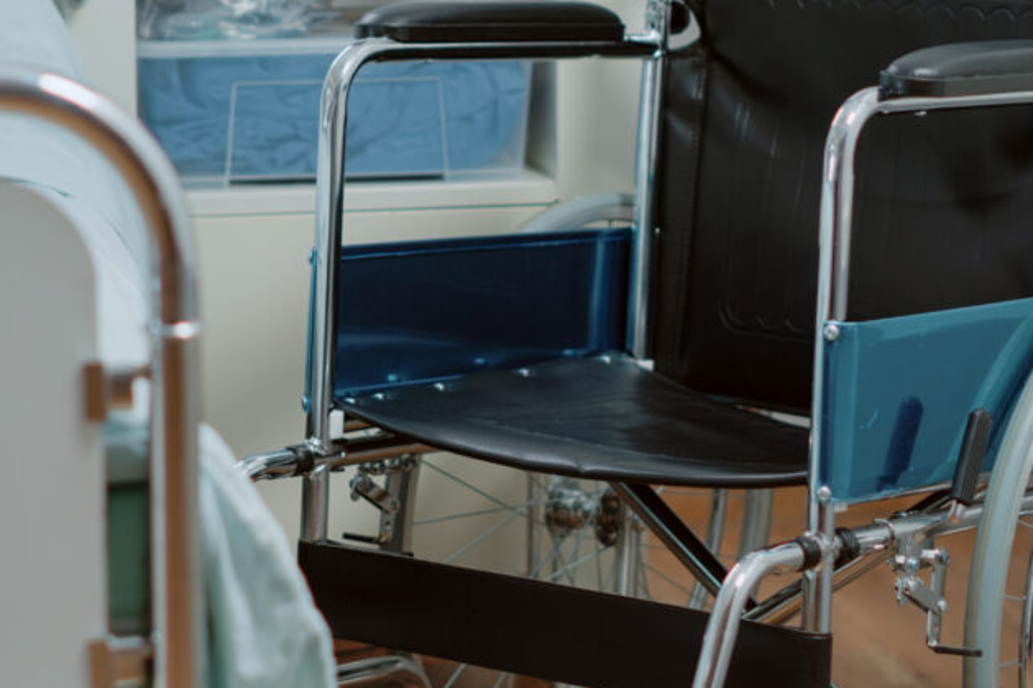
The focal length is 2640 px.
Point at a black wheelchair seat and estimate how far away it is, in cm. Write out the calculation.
Pixel: (595, 426)
Endpoints: (342, 399), (808, 449)
Size in the image = √((808 − 342)² + (449 − 399)²) = 469 px
Real size ≈ 37.5 cm
Distance from the camera = focal length × real size / size in the image = 2640 × 37.5 / 469 = 211.1 cm
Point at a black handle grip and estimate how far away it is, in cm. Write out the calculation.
Pixel: (971, 457)
Endpoints: (961, 503), (981, 409)
Size in the image = √((981 − 961)² + (503 − 409)²) = 96 px
Real size ≈ 7.0 cm
Distance from the camera = focal length × real size / size in the image = 2640 × 7.0 / 96 = 192.5 cm
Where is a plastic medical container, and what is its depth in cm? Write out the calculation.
Pixel: (286, 96)
Endpoints: (138, 102), (526, 122)
Size in the image = √((526 − 138)² + (122 − 102)²) = 389 px
Real size ≈ 37.6 cm
Distance from the camera = focal length × real size / size in the image = 2640 × 37.6 / 389 = 255.2 cm
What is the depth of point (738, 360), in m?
2.306
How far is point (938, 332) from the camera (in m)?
1.964
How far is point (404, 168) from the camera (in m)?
2.575
